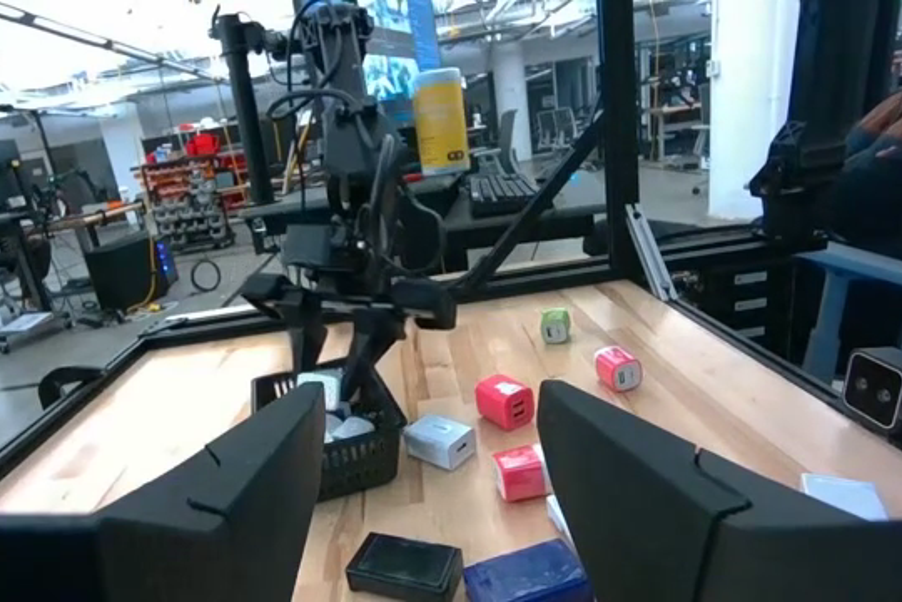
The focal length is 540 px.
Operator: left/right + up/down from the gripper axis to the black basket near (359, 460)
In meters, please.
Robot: 0.030 m to the left and 0.183 m down
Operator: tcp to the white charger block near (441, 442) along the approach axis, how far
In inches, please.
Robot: Around 10.2 in
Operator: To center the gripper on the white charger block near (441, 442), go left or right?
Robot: Right
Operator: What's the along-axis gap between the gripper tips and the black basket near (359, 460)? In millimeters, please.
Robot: Around 234 mm
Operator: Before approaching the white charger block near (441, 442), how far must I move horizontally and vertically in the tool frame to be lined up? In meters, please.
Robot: 0.032 m to the right and 0.185 m down
